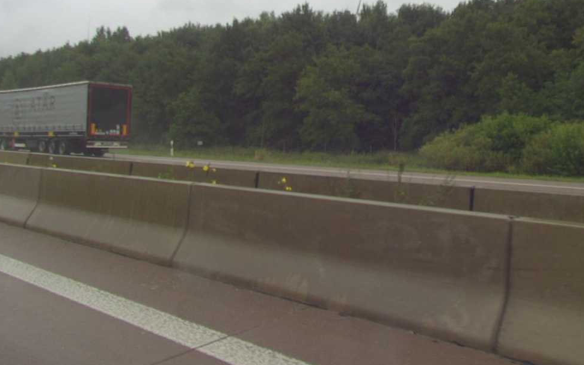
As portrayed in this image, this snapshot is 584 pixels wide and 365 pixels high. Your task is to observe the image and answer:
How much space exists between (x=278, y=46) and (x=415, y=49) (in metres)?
15.1

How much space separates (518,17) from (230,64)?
34.1 m

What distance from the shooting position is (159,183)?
1055 cm

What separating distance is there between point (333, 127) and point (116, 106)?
95.2 ft

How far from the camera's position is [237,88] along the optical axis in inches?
2725

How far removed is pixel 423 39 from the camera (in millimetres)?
57001

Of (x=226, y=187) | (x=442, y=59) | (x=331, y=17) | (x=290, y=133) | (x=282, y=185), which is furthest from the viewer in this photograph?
(x=331, y=17)

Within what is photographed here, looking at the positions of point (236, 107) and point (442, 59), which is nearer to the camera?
point (442, 59)

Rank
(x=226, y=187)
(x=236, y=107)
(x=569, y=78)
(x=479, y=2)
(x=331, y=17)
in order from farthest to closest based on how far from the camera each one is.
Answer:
(x=236, y=107) > (x=331, y=17) > (x=479, y=2) > (x=569, y=78) > (x=226, y=187)

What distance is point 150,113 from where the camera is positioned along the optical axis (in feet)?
108

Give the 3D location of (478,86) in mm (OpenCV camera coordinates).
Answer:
(16762, -8326, 52312)

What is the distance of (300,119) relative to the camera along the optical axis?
65.6 metres

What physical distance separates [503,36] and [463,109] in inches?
346

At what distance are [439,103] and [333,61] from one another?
11.8 meters

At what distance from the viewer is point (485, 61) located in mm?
46424

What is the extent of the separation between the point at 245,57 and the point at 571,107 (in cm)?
4239

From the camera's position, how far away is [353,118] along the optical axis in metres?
56.9

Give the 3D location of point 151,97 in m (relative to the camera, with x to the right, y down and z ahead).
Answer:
(-7.64, -4.53, 33.16)

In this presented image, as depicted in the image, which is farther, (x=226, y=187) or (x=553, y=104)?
(x=553, y=104)

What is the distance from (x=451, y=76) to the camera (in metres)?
53.3

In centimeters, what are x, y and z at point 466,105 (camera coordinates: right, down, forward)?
(1584, -674, 5298)

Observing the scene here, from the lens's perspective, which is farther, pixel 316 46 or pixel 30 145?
pixel 316 46

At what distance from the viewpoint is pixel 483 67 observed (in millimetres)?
45804
